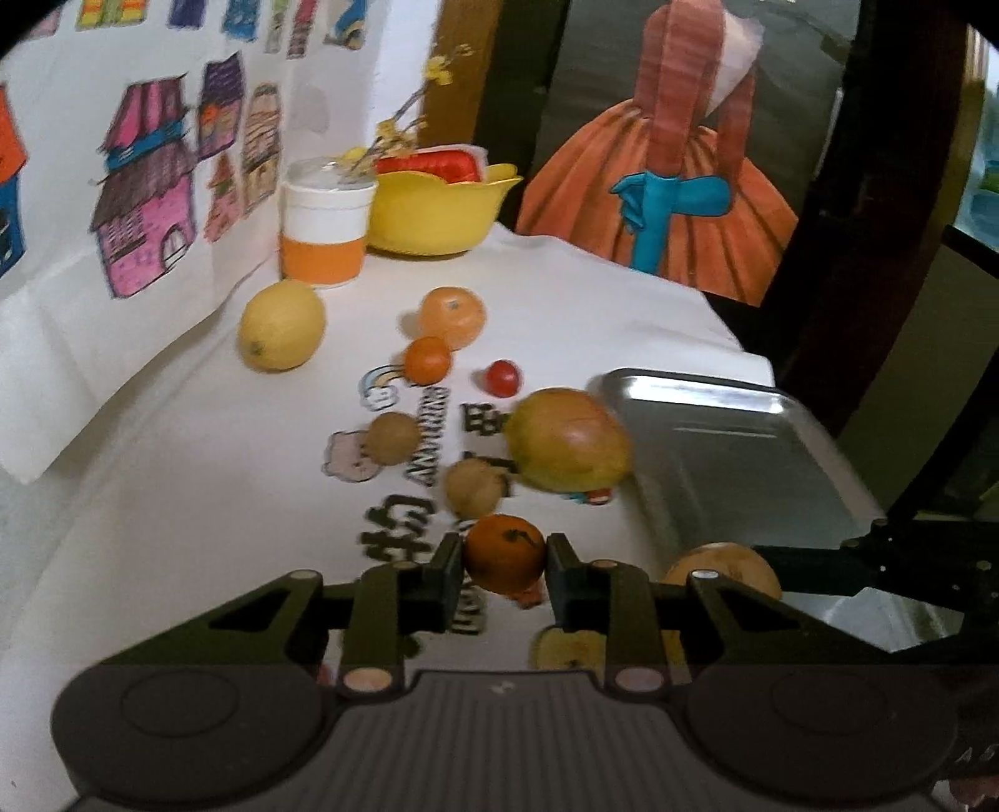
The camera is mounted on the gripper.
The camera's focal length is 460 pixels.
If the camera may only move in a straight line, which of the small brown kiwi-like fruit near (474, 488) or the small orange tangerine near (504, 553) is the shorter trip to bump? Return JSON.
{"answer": "the small orange tangerine"}

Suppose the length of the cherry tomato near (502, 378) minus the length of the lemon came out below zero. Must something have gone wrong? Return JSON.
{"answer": "no"}

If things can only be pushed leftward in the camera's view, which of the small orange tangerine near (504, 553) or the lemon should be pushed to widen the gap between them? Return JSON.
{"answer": "the lemon"}

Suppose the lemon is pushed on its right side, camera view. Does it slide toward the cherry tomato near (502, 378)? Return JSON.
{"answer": "no"}

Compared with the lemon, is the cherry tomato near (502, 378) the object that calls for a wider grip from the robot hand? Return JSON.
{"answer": "no"}

